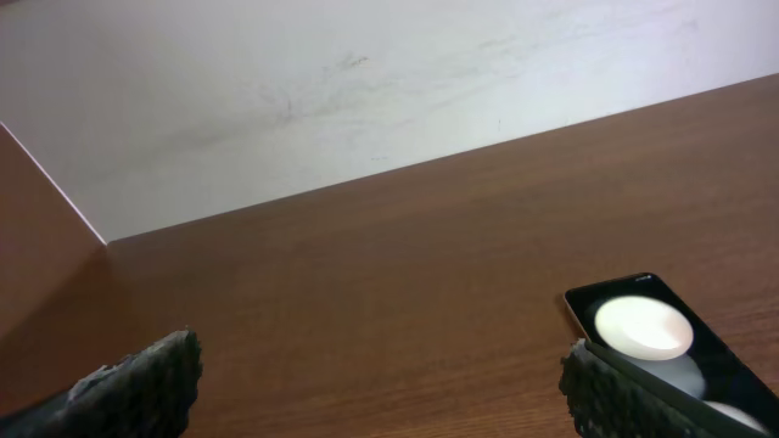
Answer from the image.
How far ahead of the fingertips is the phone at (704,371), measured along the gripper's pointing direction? ~98 millimeters
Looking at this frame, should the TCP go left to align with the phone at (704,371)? No
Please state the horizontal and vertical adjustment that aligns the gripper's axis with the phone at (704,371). Right by 187 millimeters; down by 111 millimeters
